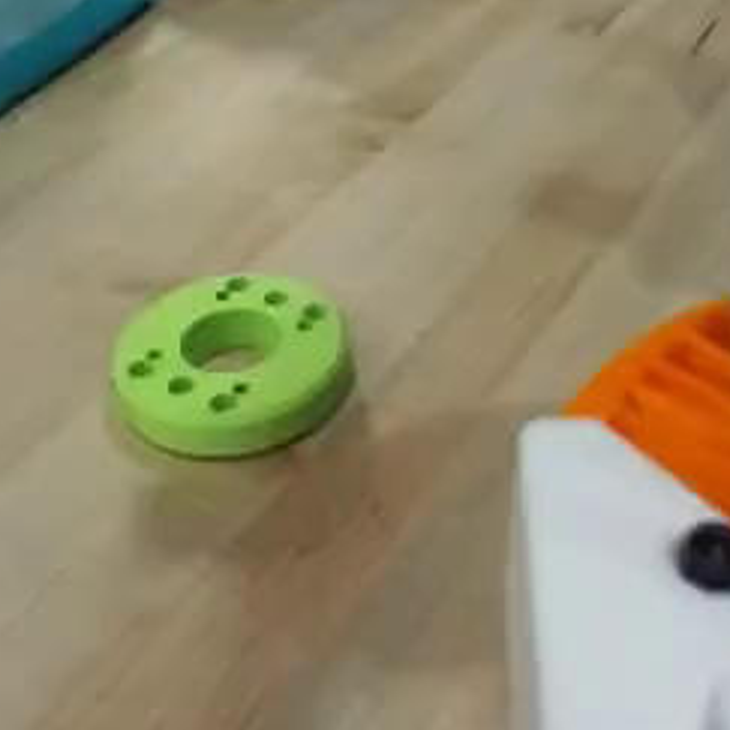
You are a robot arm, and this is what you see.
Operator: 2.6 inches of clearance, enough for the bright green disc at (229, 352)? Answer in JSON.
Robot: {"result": false}
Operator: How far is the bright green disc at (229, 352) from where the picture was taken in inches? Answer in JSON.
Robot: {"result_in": 17.2}
